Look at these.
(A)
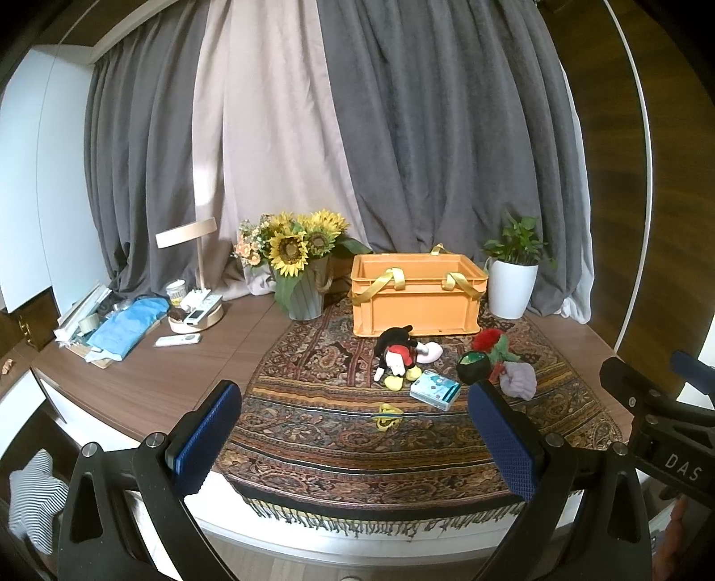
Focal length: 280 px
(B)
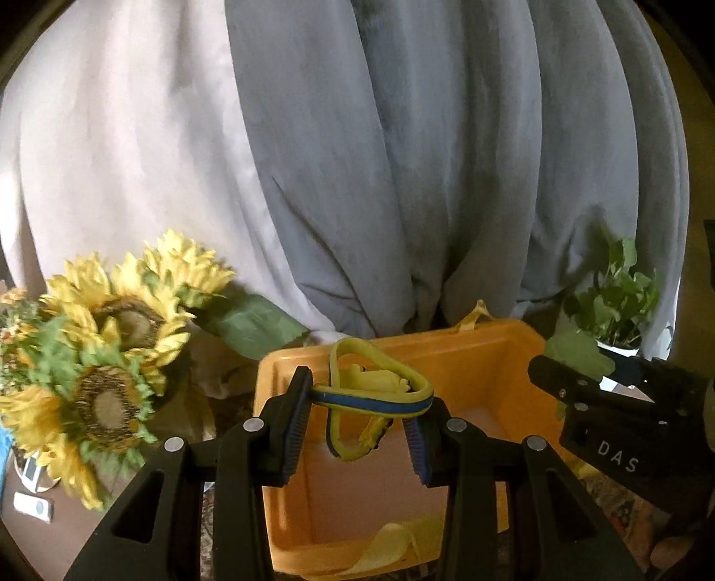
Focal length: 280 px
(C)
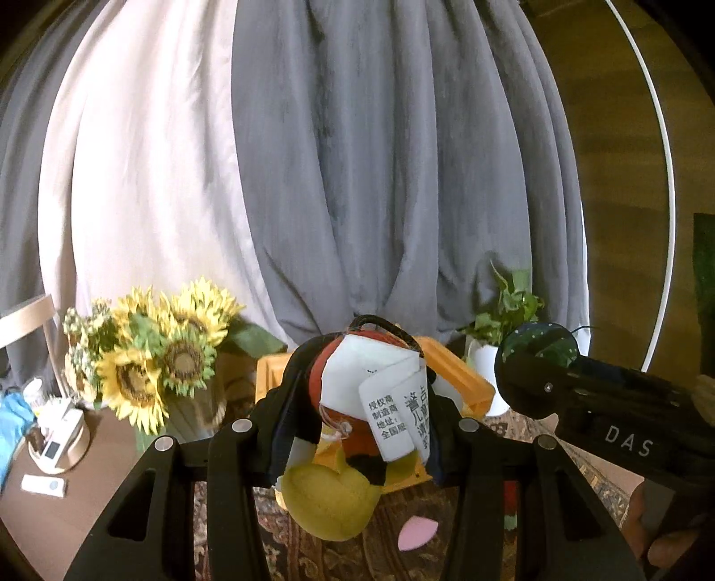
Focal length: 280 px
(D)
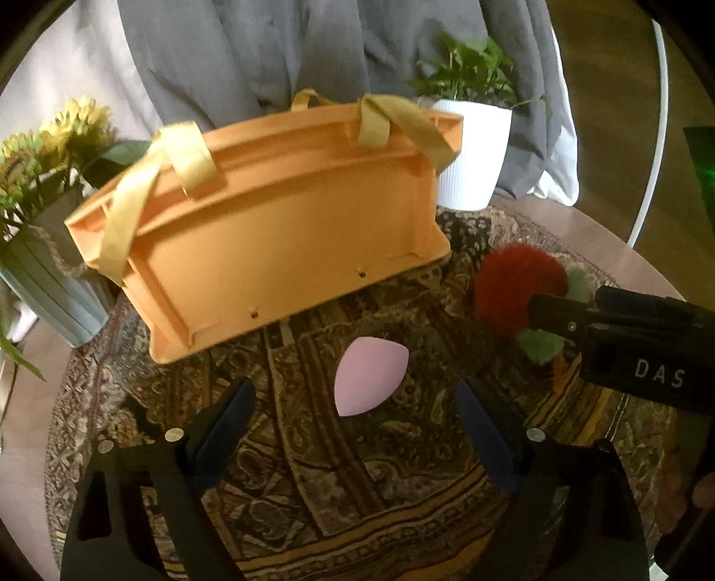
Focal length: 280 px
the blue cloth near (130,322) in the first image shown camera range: 64.7 centimetres
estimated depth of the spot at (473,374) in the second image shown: 29.5 centimetres
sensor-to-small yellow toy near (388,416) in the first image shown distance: 38.9 centimetres
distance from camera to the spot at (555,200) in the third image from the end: 29.1 centimetres
